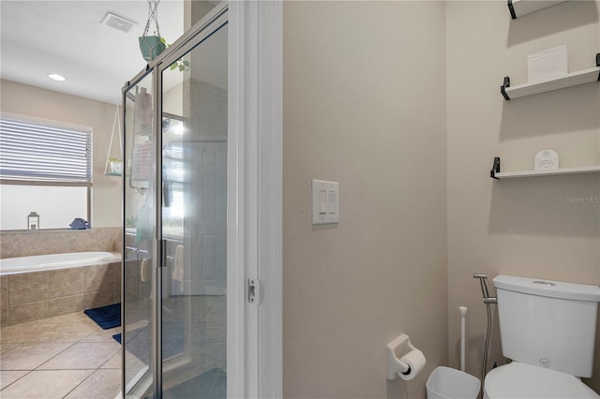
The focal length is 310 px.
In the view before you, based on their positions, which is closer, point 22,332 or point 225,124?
point 225,124

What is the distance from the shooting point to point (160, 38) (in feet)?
5.84

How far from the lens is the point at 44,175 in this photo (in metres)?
3.78

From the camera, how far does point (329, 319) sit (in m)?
0.92

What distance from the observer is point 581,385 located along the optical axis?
120 centimetres

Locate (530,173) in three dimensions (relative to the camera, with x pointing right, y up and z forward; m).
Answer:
(1.09, 0.12, 1.48)

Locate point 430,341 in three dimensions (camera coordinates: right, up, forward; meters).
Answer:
(0.65, -0.71, 1.56)

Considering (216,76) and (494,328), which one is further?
(494,328)

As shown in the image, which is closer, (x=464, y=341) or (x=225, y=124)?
(x=225, y=124)

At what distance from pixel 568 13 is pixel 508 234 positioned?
109cm

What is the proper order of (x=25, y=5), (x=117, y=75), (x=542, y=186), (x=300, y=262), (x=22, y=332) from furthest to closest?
(x=117, y=75) → (x=22, y=332) → (x=25, y=5) → (x=542, y=186) → (x=300, y=262)

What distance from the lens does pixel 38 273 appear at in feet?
10.3

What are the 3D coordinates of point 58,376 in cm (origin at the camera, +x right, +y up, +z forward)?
(-161, -119, 209)

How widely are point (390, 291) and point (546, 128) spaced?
1153mm

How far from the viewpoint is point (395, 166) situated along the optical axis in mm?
1271

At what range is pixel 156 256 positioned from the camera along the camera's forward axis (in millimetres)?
1660

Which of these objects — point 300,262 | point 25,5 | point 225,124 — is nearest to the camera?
point 300,262

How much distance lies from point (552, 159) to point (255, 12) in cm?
151

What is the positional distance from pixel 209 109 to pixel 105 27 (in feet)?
6.19

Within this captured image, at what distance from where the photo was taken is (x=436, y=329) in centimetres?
164

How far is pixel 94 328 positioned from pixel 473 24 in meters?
3.80

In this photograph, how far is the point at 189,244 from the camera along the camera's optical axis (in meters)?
1.49

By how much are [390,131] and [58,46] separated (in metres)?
3.20
